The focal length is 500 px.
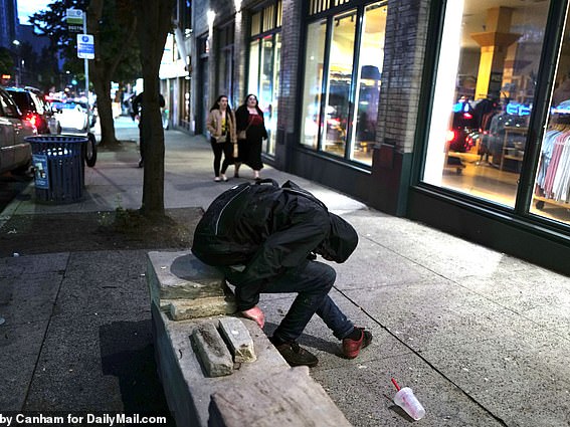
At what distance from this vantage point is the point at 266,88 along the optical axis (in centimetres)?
1467

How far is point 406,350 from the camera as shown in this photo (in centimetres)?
377

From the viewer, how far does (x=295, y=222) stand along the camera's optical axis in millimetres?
2900

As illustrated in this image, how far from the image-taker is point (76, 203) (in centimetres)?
812

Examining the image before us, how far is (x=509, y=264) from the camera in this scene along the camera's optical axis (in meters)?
5.82

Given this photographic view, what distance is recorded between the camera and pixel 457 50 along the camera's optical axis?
7566mm

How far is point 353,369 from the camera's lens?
11.5ft

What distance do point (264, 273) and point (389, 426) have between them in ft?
3.74

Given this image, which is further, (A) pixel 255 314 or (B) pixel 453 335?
(B) pixel 453 335

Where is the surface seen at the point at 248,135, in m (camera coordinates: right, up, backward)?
(-0.75, 1.62, -10.35)

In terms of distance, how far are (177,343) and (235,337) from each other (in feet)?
1.09

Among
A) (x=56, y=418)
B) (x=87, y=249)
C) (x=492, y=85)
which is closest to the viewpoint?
(x=56, y=418)

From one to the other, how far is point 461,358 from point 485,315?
0.88 metres

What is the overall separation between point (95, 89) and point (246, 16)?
569cm

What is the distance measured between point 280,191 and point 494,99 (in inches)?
230

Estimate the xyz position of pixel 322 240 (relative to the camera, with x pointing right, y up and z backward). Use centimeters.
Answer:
(22, -16, -296)

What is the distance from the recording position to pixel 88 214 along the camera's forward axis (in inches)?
292

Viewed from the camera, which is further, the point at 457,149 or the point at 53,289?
the point at 457,149

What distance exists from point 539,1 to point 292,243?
19.5 ft

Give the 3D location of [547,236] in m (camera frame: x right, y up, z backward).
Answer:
(2.98, -0.26, -5.66)

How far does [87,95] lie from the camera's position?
1479cm

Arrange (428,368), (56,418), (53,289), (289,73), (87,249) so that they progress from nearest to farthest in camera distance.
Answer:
1. (56,418)
2. (428,368)
3. (53,289)
4. (87,249)
5. (289,73)

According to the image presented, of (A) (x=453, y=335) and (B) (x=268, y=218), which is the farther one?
(A) (x=453, y=335)
